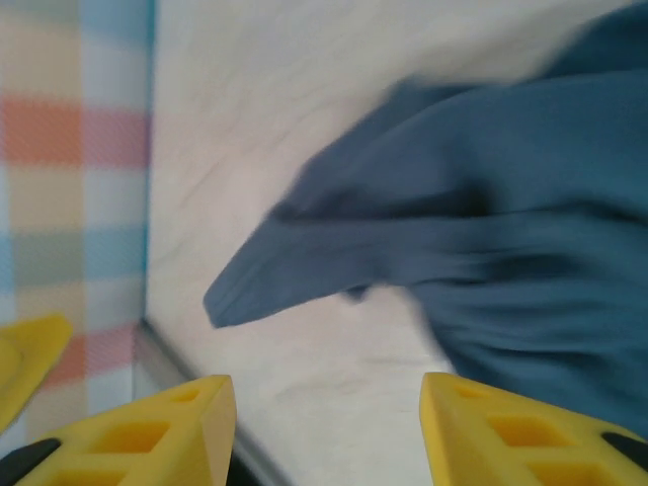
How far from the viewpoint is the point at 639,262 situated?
0.165 metres

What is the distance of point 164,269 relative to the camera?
0.559 m

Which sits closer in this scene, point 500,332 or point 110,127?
point 500,332

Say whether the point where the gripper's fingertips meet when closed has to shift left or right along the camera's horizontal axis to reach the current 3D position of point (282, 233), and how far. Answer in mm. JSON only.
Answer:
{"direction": "left", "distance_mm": 29}

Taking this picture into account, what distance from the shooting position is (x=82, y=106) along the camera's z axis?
52.7cm

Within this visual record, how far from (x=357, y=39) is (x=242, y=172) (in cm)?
17.2

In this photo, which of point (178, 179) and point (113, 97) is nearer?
point (178, 179)

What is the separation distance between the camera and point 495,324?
0.661 feet

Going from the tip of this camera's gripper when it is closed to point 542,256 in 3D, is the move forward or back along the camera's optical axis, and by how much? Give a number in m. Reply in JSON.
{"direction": "forward", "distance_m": 0.099}

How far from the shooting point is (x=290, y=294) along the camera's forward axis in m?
0.318

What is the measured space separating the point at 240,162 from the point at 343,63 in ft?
0.500

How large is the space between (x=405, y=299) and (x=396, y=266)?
31mm

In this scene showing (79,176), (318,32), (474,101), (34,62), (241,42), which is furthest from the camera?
(79,176)

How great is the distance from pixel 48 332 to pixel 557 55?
0.288 m

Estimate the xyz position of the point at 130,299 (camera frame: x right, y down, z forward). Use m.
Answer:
(-0.313, 0.091, 0.655)

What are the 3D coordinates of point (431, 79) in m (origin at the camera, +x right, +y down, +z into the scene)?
(0.068, -0.100, 0.239)

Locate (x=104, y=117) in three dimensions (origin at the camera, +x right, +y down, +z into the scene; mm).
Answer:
(-298, -176, 549)

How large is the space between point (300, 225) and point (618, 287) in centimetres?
19.4

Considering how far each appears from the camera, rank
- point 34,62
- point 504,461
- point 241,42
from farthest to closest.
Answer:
point 34,62 > point 241,42 > point 504,461

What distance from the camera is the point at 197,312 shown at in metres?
0.495

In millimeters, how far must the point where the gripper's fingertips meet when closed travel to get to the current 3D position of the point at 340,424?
259

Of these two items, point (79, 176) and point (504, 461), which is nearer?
point (504, 461)

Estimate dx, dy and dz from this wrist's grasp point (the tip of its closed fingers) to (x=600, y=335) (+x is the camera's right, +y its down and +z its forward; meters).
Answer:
(0.123, 0.005, 0.082)

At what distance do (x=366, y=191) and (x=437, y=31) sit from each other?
103 millimetres

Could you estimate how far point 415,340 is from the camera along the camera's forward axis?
26.5cm

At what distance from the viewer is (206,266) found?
467 mm

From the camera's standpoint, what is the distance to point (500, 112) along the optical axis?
194mm
